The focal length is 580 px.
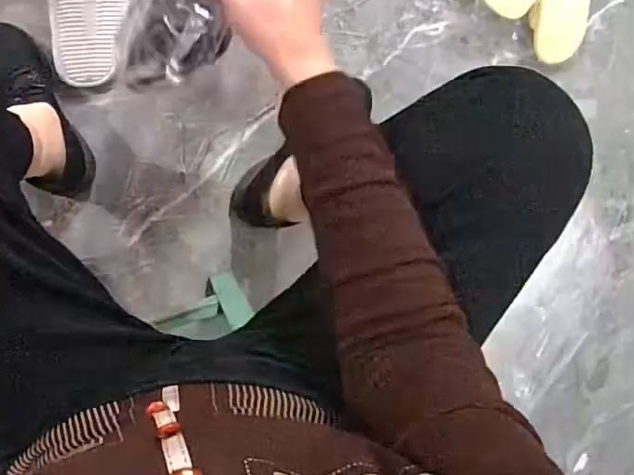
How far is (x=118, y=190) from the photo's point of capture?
2.497 ft

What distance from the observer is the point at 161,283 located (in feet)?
2.701

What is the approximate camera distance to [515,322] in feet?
2.867

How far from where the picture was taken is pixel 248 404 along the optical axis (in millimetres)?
383

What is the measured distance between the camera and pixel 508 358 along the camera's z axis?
0.885m

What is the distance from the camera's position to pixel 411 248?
0.385m

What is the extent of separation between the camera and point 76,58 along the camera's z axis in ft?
2.143

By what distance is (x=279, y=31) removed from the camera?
1.160 ft
